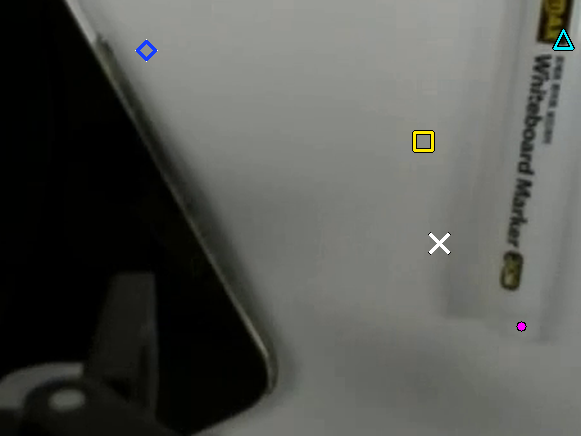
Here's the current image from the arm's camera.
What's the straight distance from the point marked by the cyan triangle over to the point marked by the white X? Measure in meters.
0.054 metres
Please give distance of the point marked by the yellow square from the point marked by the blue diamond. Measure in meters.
0.067 metres
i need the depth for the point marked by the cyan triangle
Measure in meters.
0.208 metres
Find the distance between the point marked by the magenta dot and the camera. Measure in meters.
0.233 metres
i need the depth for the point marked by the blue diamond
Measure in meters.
0.212 metres
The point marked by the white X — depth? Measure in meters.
0.227 metres
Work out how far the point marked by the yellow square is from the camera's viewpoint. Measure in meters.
0.221 metres
